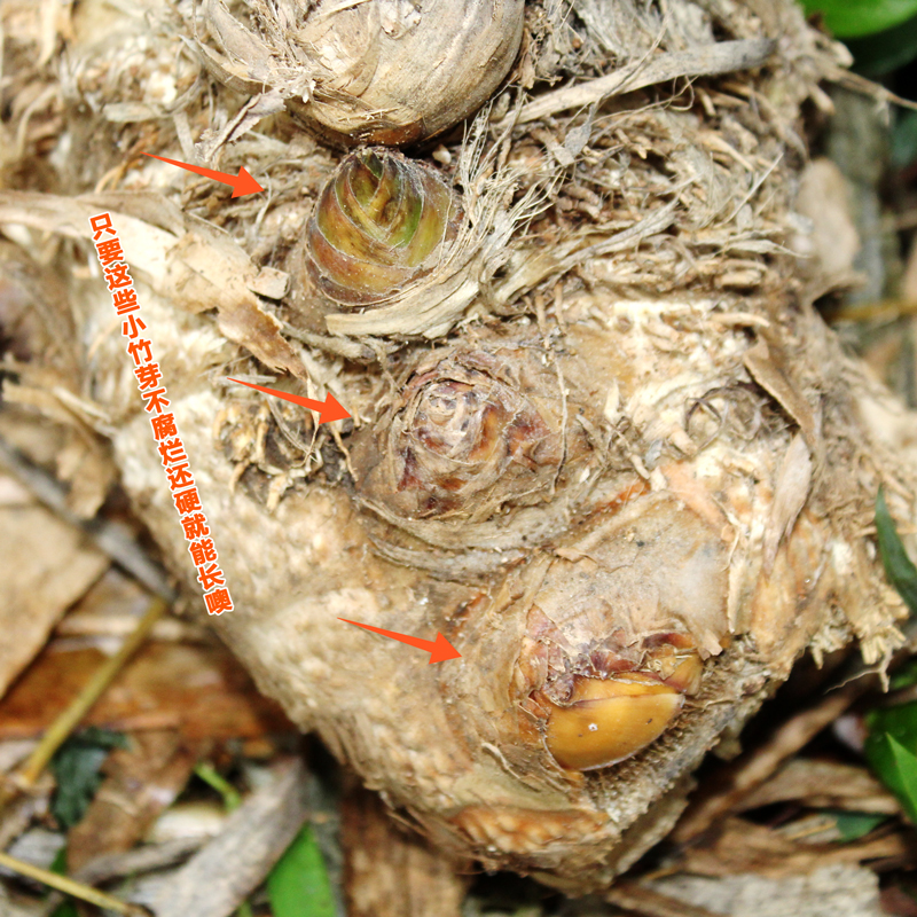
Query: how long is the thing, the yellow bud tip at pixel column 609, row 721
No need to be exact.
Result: about 22 millimetres
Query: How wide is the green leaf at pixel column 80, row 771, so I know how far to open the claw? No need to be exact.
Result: about 12 millimetres
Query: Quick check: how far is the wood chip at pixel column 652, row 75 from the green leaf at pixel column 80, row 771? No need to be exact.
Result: about 185 millimetres
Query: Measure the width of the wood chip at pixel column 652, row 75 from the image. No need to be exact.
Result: about 4 millimetres
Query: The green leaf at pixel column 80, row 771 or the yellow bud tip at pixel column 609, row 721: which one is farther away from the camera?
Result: the green leaf
